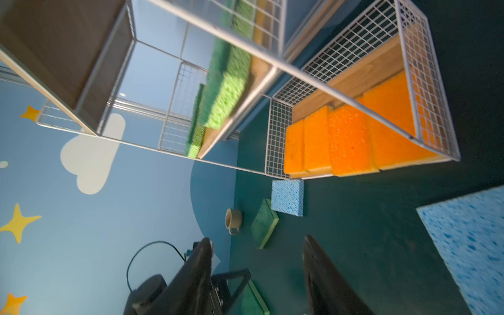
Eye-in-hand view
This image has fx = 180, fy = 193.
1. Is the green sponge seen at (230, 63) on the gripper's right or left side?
Left
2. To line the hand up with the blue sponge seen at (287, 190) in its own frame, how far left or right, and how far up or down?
Right 8.6 centimetres, then down 19.6 centimetres
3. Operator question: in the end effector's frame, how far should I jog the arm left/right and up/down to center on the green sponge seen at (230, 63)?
Left 1.5 centimetres, then up 8.3 centimetres
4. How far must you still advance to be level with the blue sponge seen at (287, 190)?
Approx. 28.9 centimetres
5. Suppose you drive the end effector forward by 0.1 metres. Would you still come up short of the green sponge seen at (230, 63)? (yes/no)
No
